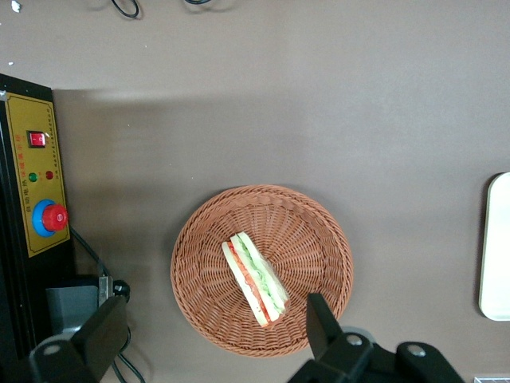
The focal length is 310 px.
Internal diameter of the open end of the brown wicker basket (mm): 272 mm
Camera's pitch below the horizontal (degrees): 82°
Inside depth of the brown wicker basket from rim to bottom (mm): 46 mm
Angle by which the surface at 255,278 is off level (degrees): 43°
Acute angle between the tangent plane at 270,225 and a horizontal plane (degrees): 3°
